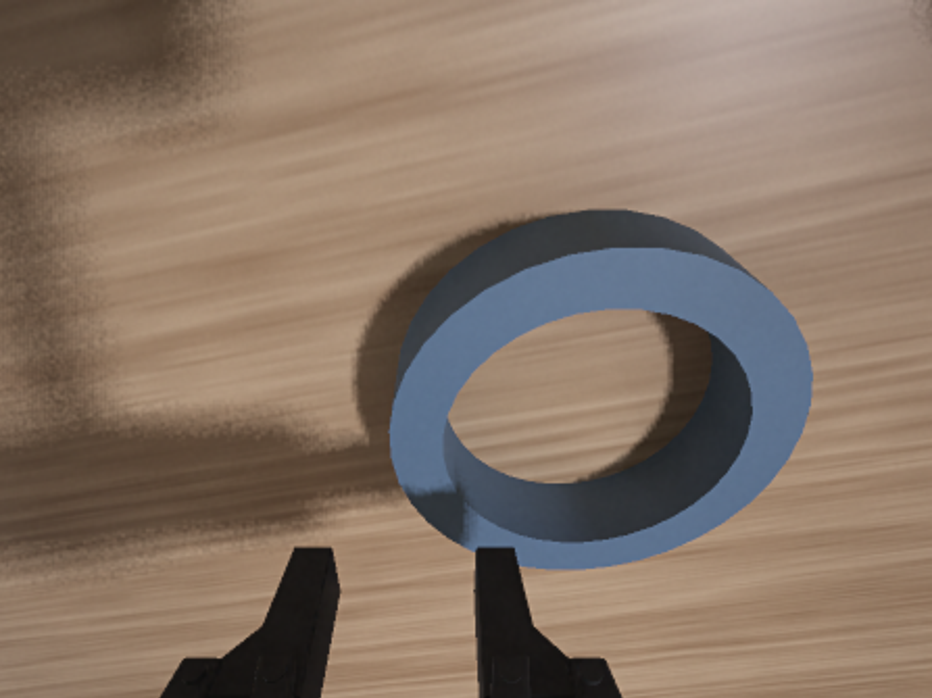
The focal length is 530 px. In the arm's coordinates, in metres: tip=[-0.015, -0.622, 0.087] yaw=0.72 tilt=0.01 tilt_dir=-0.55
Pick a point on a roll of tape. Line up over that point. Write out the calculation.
Roll of tape: at (651, 490)
Spot straight below the gripper: (414, 450)
Offset right in the image: about 0.073 m
Offset up in the image: about -0.005 m
Image right, in the arm's axes = (cos(yaw), sin(yaw)) = (cos(0.72), sin(0.72)) = (0.752, 0.659)
Image up, in the arm's axes = (-sin(yaw), cos(yaw)) = (-0.659, 0.752)
Move = offset right * image right + offset up * image up = 0.073 * (0.752, 0.659) + (-0.005) * (-0.659, 0.752) = (0.058, 0.044) m
Target = tip + move = (-0.015, -0.622) + (0.058, 0.044) = (0.043, -0.578) m
Distance to move = sqrt(0.058^2 + 0.044^2) = 0.073 m
Lined up before moving (within 0.02 m)? 0.073 >= 0.02, so no
